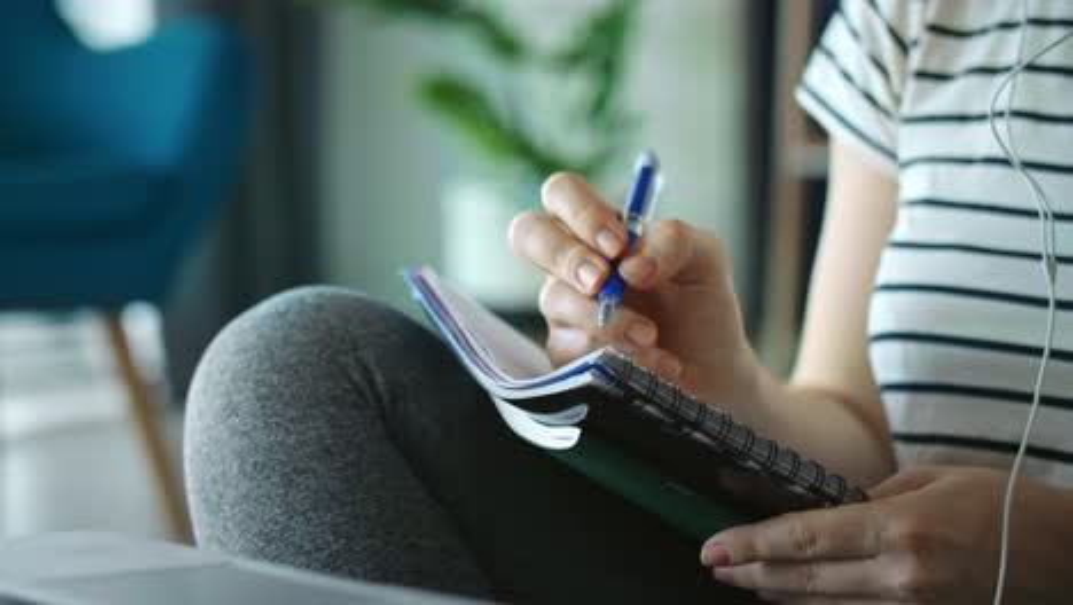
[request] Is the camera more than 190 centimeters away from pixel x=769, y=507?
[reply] no
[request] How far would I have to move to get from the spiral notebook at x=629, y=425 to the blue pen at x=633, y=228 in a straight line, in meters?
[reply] 0.236
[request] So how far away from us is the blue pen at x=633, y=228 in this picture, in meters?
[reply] 1.256
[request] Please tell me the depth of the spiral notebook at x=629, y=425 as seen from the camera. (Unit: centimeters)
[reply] 103.9
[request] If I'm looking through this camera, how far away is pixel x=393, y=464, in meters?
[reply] 1.148
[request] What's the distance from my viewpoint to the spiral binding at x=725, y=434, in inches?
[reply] 40.7
